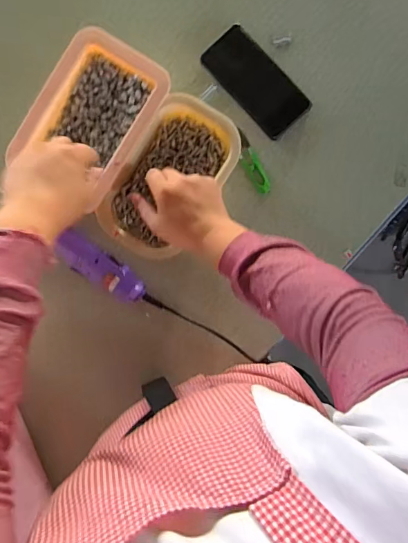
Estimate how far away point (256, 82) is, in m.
0.61
